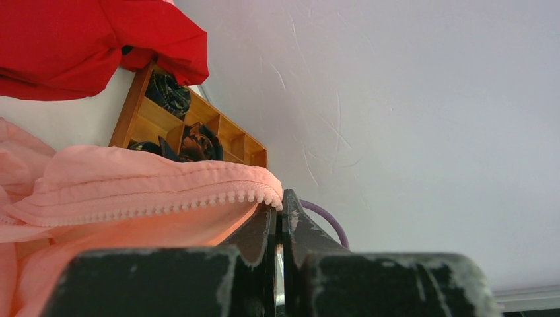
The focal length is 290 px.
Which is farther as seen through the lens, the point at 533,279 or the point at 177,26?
the point at 533,279

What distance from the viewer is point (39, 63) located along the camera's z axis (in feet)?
0.924

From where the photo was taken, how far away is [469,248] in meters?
0.644

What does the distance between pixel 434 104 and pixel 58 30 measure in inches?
24.24

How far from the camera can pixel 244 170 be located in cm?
12.9

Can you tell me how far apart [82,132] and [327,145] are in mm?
486

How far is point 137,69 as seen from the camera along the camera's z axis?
50.4cm

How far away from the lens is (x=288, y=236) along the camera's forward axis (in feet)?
0.283

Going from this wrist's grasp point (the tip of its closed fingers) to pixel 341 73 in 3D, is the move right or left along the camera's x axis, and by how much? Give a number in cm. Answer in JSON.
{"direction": "right", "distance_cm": 12.7}

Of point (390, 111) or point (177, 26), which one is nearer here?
point (177, 26)

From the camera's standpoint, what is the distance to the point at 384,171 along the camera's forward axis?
661 mm

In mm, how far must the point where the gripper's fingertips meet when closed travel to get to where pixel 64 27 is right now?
302

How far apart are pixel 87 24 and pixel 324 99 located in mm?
471

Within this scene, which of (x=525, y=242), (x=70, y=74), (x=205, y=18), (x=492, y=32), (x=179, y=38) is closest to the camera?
(x=70, y=74)

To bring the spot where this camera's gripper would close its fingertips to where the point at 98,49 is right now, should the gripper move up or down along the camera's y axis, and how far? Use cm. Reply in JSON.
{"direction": "up", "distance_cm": 14.6}

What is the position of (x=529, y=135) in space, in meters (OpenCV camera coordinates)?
(0.472, -0.046, 0.544)

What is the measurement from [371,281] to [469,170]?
26.92 inches

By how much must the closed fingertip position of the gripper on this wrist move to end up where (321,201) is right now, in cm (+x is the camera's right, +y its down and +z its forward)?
(9.7, 8.9, 59.1)

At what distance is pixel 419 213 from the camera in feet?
2.169

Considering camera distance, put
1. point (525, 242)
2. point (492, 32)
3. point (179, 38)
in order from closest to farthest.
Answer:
point (179, 38) → point (492, 32) → point (525, 242)

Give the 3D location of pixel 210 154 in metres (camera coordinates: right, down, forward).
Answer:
(-0.135, -0.009, 0.526)

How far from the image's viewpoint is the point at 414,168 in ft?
2.085

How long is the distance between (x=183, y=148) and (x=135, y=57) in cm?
16.8

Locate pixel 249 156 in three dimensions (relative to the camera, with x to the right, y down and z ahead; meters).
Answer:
(-0.089, -0.007, 0.721)

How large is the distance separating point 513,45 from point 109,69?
0.662 m

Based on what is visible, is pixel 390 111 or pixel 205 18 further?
pixel 205 18

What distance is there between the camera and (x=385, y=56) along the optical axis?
0.592 meters
